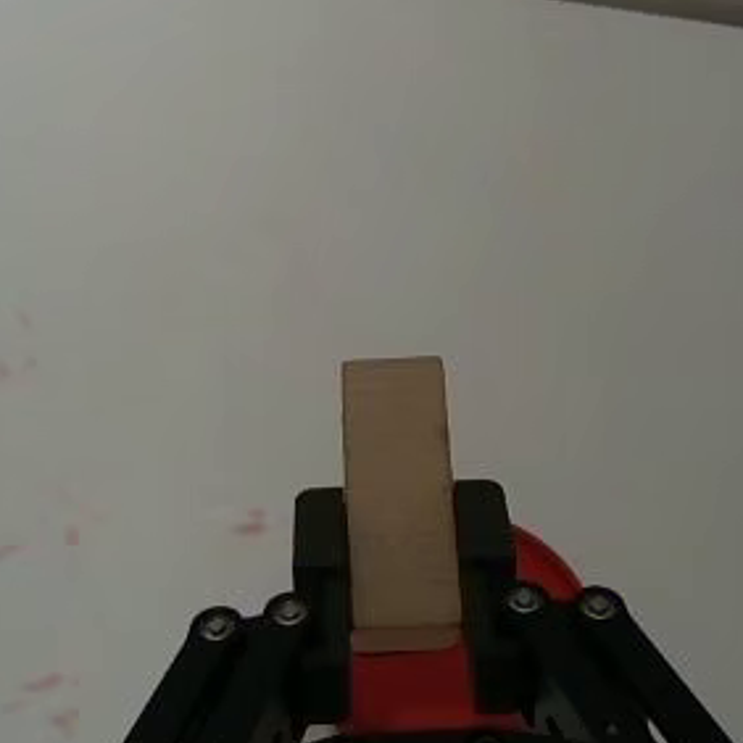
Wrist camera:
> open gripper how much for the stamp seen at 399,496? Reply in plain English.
The stamp seen at 399,496 measures 1.7 cm across.
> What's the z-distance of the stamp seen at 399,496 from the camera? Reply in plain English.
The stamp seen at 399,496 appears at a camera distance of 16.5 cm.
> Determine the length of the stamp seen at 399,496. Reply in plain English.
The span of the stamp seen at 399,496 along its longest direction is 4.7 cm.
